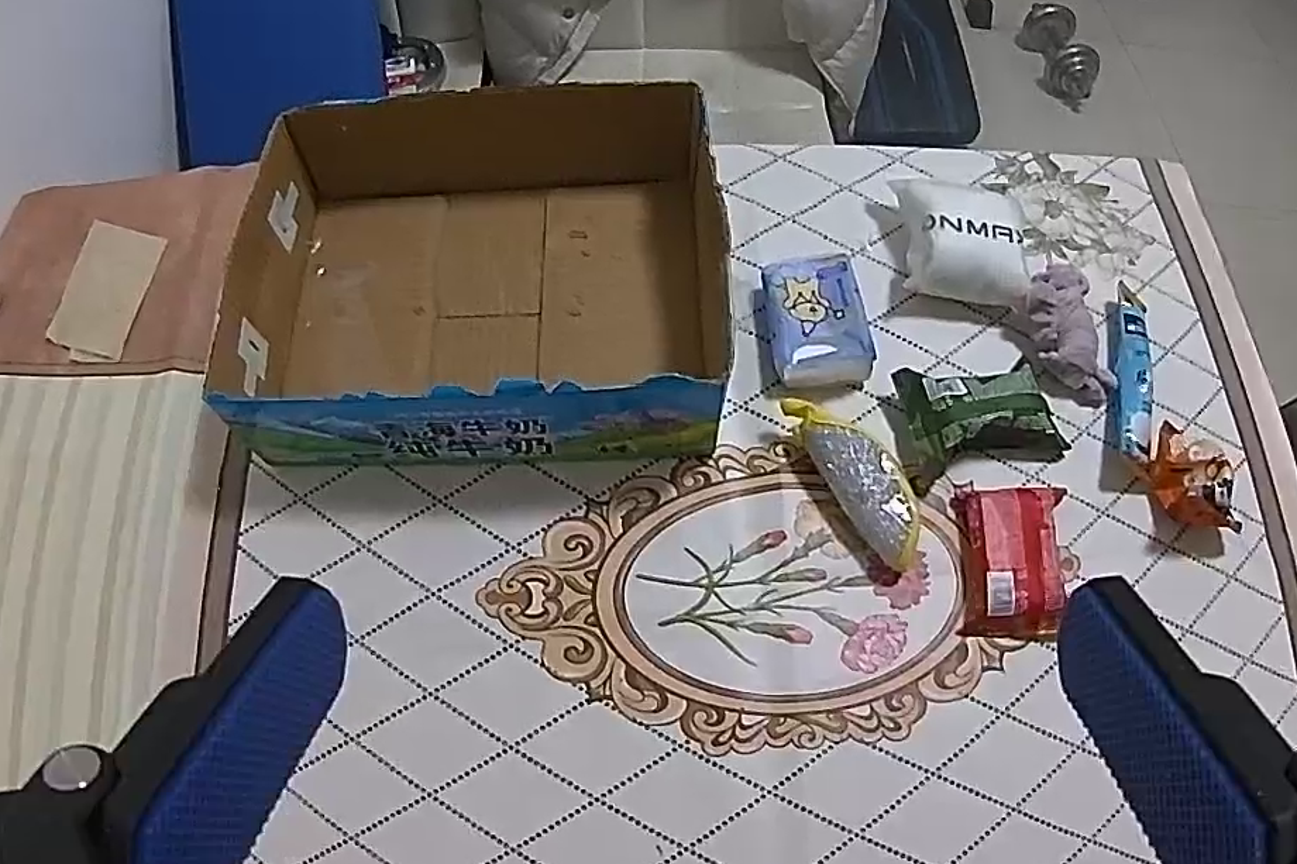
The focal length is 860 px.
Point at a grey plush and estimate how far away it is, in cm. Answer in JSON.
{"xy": [1069, 324], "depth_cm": 60.9}
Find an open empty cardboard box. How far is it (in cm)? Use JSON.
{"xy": [484, 275], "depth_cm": 64.2}
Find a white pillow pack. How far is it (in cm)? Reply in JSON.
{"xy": [963, 240], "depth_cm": 62.0}
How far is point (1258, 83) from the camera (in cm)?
194.7
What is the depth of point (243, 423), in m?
0.499
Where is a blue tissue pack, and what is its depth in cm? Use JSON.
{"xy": [815, 324], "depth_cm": 60.6}
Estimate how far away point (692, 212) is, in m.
0.675
